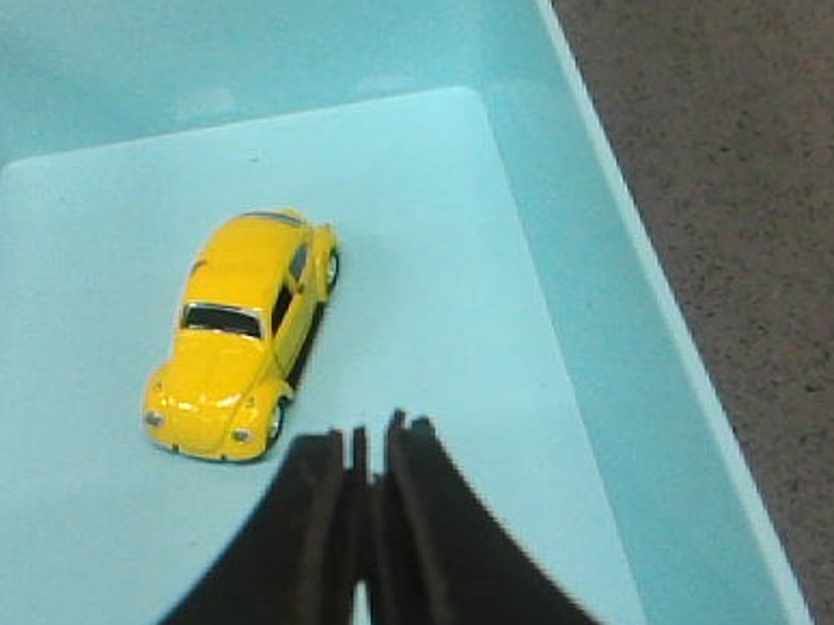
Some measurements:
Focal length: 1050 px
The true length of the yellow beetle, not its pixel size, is 3.7 inches.
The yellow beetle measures 1.8 inches across.
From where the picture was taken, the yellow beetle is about 14.2 inches away.
